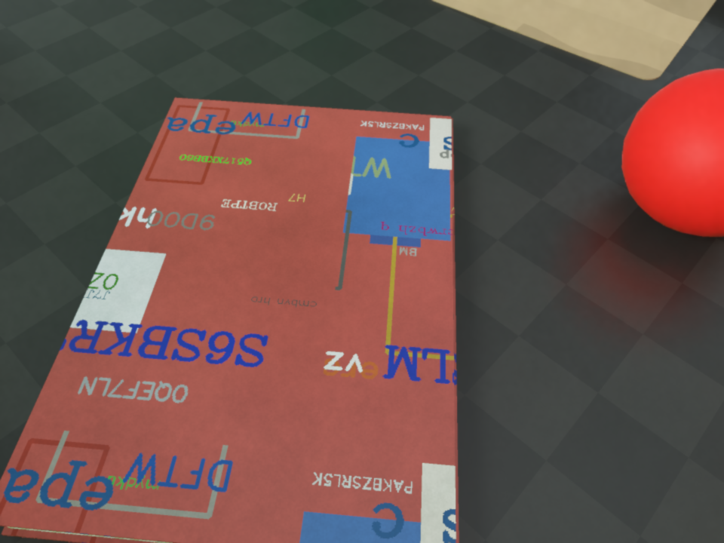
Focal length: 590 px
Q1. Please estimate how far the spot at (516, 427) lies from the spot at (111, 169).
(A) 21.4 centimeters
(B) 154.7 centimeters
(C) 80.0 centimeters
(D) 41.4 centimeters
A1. A

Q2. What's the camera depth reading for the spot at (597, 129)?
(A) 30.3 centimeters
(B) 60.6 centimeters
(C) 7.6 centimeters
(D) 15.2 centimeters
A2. A

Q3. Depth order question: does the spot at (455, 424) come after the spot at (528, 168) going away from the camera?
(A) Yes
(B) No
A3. B

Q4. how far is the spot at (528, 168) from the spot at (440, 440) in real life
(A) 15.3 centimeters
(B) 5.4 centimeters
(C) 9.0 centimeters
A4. A

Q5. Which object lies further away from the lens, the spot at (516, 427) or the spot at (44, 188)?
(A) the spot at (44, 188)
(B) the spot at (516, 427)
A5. A

